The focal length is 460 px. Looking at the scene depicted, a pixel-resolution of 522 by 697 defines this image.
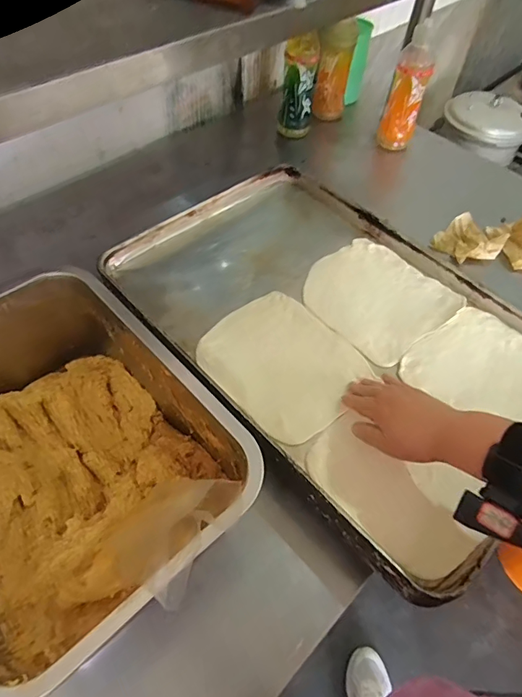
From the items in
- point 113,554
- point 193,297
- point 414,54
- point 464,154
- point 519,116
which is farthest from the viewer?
point 519,116

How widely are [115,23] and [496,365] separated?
650mm

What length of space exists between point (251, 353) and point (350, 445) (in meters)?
0.171

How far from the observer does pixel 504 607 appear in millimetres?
1208

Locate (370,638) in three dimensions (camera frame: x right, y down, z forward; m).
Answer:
(0.278, 0.738, 1.177)

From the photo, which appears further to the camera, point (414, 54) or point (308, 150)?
point (308, 150)

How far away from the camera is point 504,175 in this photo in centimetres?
105.0

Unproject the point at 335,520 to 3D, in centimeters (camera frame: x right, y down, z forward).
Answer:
(7.7, 17.8, 48.0)

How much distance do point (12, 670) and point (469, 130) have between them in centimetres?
179.1

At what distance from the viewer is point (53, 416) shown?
21.75 inches

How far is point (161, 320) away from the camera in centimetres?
64.1

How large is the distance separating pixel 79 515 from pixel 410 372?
0.423 m

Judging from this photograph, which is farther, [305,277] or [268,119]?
[268,119]

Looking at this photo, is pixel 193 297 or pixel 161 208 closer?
pixel 193 297

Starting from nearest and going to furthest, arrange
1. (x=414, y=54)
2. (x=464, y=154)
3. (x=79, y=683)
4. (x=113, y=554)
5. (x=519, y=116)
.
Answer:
(x=113, y=554)
(x=79, y=683)
(x=414, y=54)
(x=464, y=154)
(x=519, y=116)

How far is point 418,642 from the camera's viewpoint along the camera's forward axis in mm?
1161

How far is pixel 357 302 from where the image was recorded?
667 mm

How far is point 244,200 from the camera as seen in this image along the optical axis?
0.762 m

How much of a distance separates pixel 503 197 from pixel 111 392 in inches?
38.72

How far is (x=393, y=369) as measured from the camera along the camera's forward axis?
0.607 metres

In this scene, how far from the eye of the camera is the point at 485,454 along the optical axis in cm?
40.1

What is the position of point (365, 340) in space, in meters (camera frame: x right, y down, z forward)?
(0.141, -0.011, 0.625)

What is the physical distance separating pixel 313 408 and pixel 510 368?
278 mm
